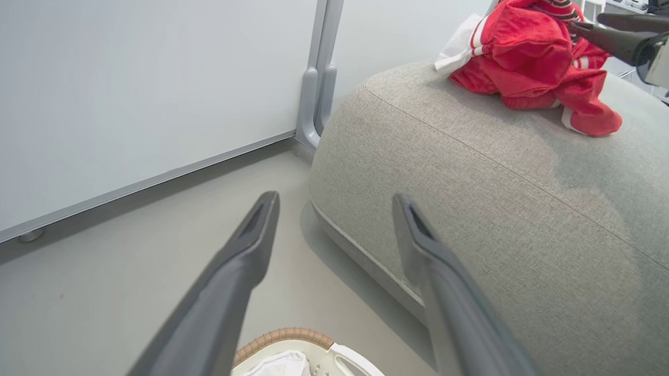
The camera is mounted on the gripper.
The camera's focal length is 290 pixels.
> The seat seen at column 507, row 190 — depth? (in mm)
296 mm
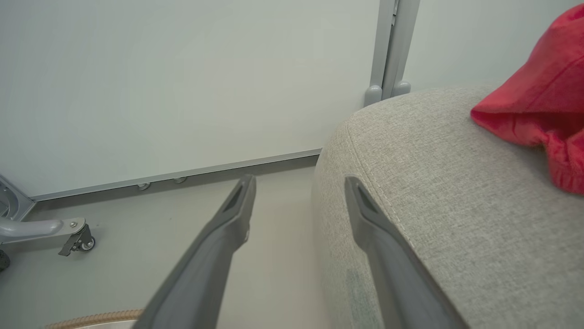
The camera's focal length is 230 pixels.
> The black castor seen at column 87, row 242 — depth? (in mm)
526 mm
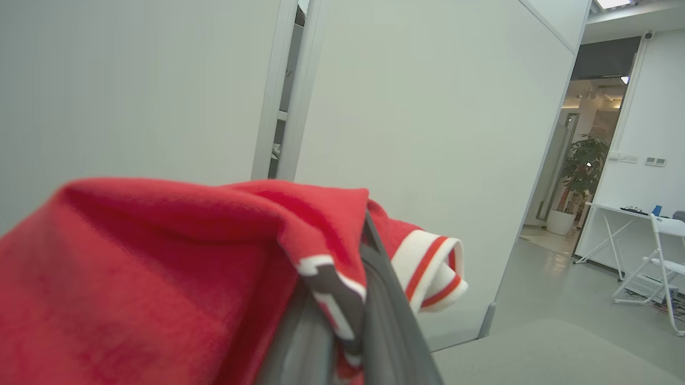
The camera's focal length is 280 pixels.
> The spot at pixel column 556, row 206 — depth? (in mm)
3946 mm
